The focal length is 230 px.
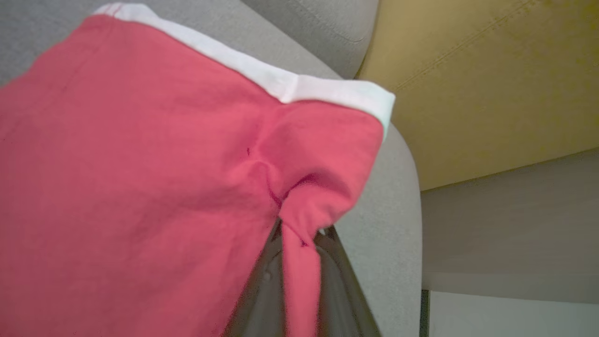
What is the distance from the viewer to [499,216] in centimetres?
42.3

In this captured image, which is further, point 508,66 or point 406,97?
point 406,97

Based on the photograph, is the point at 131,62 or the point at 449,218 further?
the point at 449,218

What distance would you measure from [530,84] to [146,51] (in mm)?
400

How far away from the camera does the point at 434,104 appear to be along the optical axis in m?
0.33

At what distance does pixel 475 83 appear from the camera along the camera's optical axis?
29.2 cm

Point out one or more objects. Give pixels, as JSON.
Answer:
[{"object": "folded garment", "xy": [337, 143]}]

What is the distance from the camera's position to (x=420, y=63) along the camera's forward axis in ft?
1.05

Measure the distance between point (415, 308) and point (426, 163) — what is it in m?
0.29

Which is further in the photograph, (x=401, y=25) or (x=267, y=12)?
(x=401, y=25)

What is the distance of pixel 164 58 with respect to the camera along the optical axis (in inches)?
5.47

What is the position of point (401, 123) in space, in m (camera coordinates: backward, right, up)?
(-0.379, 0.167, 0.105)

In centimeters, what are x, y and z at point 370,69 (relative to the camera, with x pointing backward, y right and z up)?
(-39.6, 12.2, 20.5)

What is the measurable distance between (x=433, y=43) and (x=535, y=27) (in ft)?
0.35

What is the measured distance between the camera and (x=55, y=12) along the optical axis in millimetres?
125

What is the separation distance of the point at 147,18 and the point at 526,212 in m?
0.57

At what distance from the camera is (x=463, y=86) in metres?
0.30

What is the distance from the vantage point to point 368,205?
0.24 m
